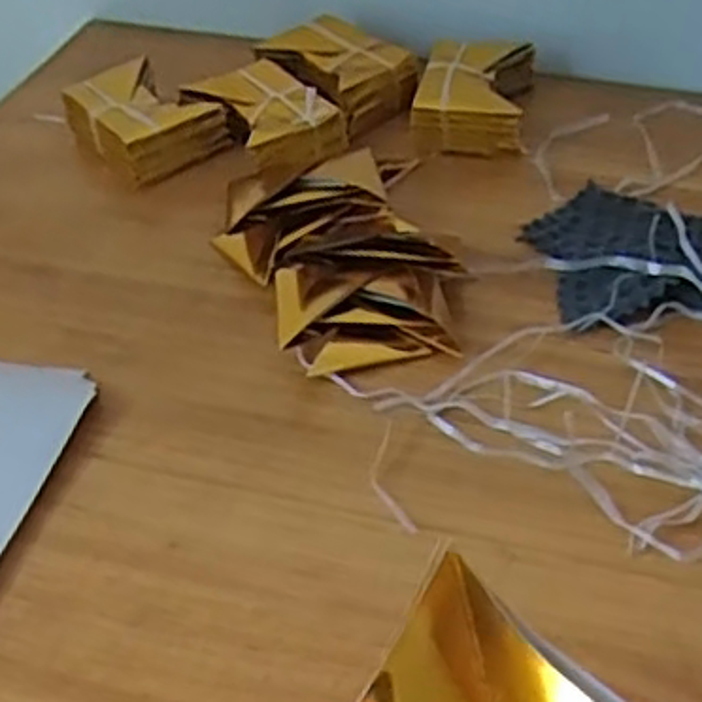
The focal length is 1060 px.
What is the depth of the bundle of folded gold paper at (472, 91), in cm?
77.5
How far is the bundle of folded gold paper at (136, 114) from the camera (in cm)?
75.2
